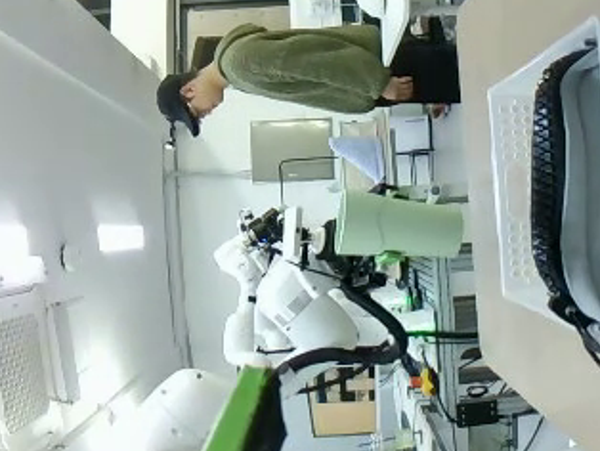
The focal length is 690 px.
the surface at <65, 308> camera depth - 3.6 metres
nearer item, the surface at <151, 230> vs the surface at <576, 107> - the surface at <576, 107>
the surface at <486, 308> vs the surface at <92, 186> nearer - the surface at <486, 308>
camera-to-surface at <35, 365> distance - 3.3 metres
